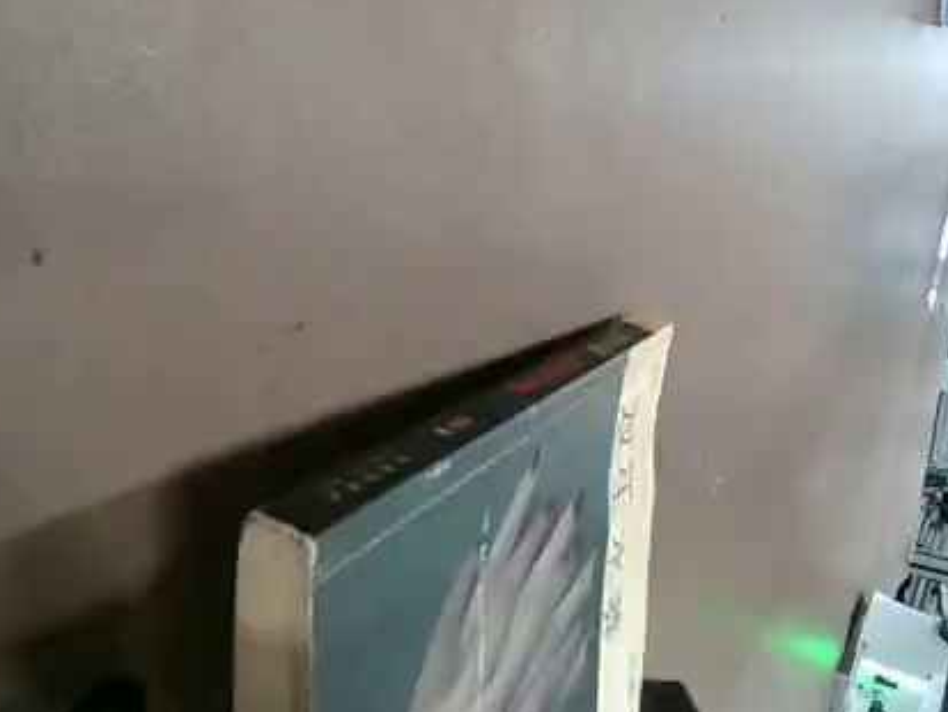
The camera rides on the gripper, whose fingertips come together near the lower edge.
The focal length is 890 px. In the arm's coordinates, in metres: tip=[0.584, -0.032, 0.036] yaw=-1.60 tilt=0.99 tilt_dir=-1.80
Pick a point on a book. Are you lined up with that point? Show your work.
Book: at (444, 607)
Going straight down, the gripper lands at: (383, 690)
Gap right in the picture ≈ 0.024 m
Gap up in the picture ≈ 0.005 m
Picture right, in the arm's axes = (cos(yaw), sin(yaw)) = (cos(-1.60), sin(-1.60)) = (-0.029, -1.000)
Picture up, in the arm's axes = (-sin(yaw), cos(yaw)) = (1.000, -0.029)
Move = gap right × picture right + gap up × picture up = 0.024 × (-0.029, -1.000) + 0.005 × (1.000, -0.029) = (0.004, -0.024) m
Goal = tip + move = (0.584, -0.032) + (0.004, -0.024) = (0.588, -0.056) m
Distance to move = √(0.004² + (-0.024)²) = 0.024 m
Lined up (within 0.02 m)? 0.024 ≥ 0.02, so no
